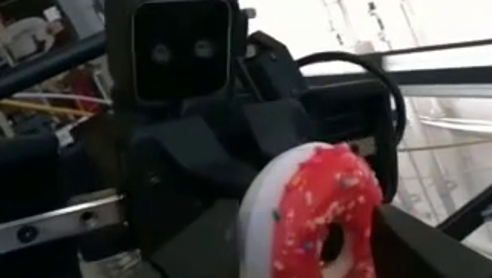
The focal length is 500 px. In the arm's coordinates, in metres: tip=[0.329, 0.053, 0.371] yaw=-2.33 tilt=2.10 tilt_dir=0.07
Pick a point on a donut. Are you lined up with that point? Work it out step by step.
Donut: at (318, 248)
Going straight down, the gripper lands at: (261, 264)
Error right in the image ~ 0.005 m
Error up in the image ~ 0.001 m
Image right, in the arm's axes = (cos(yaw), sin(yaw)) = (cos(-2.33), sin(-2.33)) = (-0.688, -0.725)
Image up, in the arm's axes = (-sin(yaw), cos(yaw)) = (0.725, -0.688)
Move = error right * image right + error up * image up = 0.005 * (-0.688, -0.725) + 0.001 * (0.725, -0.688) = (-0.003, -0.004) m
New position = tip + move = (0.329, 0.053) + (-0.003, -0.004) = (0.326, 0.049) m
Distance to move = sqrt((-0.003)**2 + (-0.004)**2) = 0.005 m
Lined up (within 0.02 m)? 0.005 < 0.02, so yes
